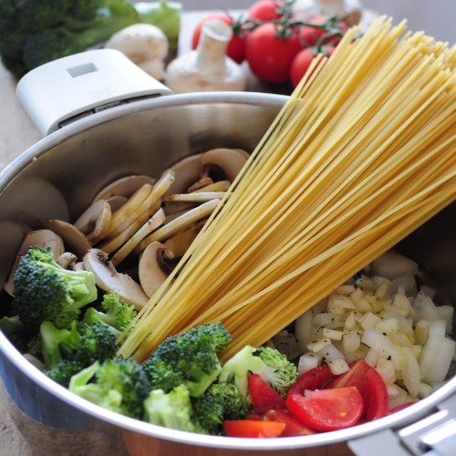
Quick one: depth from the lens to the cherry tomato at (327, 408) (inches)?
18.1
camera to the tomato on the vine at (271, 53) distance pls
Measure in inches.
28.3
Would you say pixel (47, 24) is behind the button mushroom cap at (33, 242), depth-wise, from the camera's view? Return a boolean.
True
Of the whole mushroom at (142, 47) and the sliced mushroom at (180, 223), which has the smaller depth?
sliced mushroom
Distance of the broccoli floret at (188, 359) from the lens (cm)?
45.3
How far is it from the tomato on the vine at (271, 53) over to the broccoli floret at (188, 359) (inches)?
13.0
